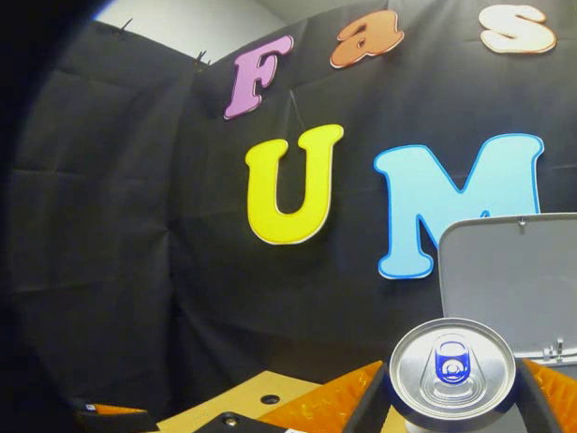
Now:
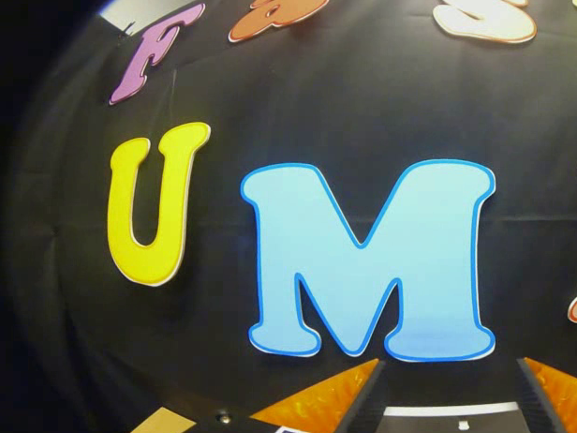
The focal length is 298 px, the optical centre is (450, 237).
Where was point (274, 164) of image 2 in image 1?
[396, 146]
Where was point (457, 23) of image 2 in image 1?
[499, 43]
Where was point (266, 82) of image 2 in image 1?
[375, 96]
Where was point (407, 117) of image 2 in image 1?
[480, 110]
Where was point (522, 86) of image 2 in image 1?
[552, 81]
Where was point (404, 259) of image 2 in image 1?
[489, 199]
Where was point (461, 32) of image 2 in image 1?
[503, 49]
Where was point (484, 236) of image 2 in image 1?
[541, 180]
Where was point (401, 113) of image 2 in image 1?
[475, 109]
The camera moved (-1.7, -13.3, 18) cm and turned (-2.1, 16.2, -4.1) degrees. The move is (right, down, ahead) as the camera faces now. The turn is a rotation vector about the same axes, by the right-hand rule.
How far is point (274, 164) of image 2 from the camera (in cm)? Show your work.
Match in image 1: (396, 146)
Lens distortion: too large to triangulate
Depth by eye ≈ 34.7 cm
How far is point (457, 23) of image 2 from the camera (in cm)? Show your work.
Match in image 1: (499, 43)
Lens distortion: too large to triangulate
Depth by eye ≈ 37.6 cm
